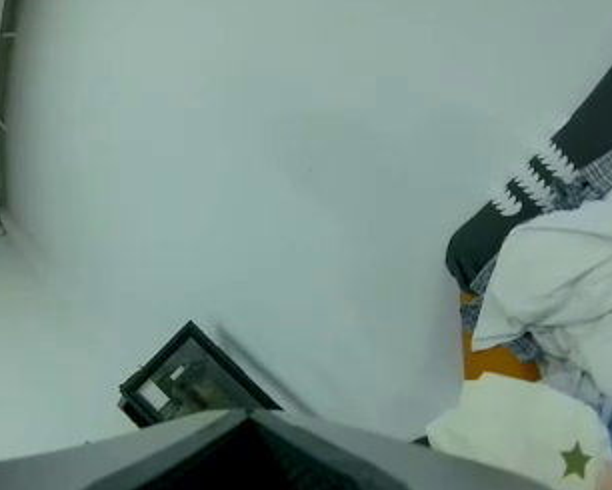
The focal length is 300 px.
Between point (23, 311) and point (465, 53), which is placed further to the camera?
point (23, 311)

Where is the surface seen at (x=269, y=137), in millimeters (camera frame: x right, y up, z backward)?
(-94, 293, -792)

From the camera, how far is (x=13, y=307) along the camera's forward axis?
1.197 metres

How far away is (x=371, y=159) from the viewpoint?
73.5cm

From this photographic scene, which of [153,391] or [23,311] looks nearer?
[153,391]

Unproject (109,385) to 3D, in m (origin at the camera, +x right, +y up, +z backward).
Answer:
(-0.932, -0.681, -1.173)

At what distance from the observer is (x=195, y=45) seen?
2.473ft

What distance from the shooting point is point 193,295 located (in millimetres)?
1046

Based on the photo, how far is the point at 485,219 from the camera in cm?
65.7

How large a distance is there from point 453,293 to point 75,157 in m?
1.475

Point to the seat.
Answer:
(489, 355)

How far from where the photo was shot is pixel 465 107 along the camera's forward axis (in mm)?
627

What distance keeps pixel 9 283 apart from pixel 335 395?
1896 mm

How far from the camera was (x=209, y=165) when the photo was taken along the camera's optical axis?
2.866 feet

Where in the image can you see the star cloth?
[549,445]

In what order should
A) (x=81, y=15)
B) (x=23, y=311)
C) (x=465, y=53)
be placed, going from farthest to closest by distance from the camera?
(x=23, y=311) > (x=81, y=15) > (x=465, y=53)

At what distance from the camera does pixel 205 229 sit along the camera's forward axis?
3.106 ft

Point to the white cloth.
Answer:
(609, 265)

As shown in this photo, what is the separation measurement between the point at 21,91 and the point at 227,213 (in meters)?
1.357

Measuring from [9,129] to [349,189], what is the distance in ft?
5.879
